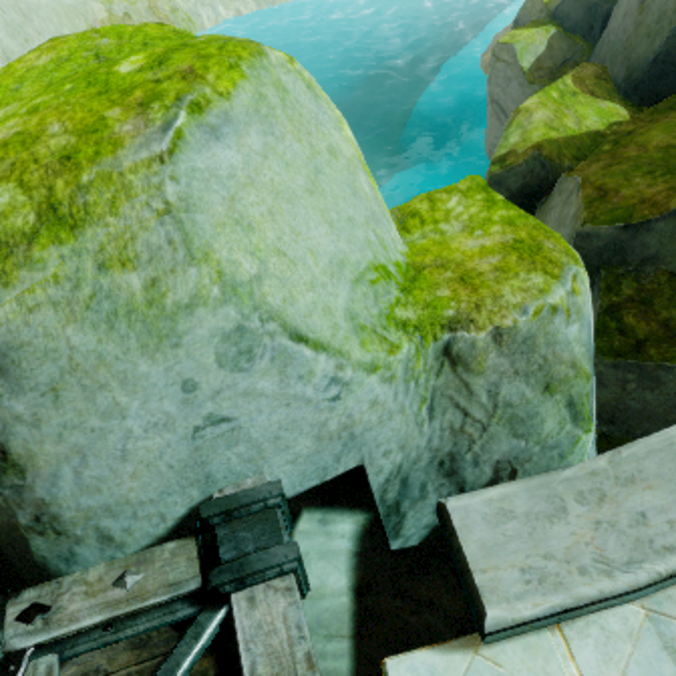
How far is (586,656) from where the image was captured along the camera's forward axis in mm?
2998

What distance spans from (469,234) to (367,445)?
1727mm

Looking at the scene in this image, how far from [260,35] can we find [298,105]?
137 feet

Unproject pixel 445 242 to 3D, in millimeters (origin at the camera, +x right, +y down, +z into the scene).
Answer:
(802, -692, 4628)

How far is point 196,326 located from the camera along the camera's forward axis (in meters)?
3.23

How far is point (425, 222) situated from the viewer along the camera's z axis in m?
4.89

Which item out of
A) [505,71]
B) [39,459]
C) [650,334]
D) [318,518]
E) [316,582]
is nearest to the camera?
[39,459]

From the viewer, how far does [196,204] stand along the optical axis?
3.25 metres

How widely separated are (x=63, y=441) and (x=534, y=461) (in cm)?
290

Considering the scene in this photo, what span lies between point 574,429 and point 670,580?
141cm

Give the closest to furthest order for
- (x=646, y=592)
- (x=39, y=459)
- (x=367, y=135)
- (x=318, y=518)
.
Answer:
(x=646, y=592)
(x=39, y=459)
(x=318, y=518)
(x=367, y=135)

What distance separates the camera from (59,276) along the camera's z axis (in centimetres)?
308

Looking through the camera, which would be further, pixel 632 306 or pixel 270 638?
pixel 632 306

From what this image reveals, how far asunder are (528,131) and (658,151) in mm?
3372

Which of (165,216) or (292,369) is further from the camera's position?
(292,369)

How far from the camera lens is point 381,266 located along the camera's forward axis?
4.21m

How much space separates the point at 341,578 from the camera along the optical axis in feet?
11.7

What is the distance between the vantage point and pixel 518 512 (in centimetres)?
327

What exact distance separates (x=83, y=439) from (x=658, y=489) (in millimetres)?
2910

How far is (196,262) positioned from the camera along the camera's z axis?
3194 mm

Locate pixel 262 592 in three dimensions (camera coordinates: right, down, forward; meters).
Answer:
(-0.36, 1.27, 3.25)

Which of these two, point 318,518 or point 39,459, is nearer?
point 39,459
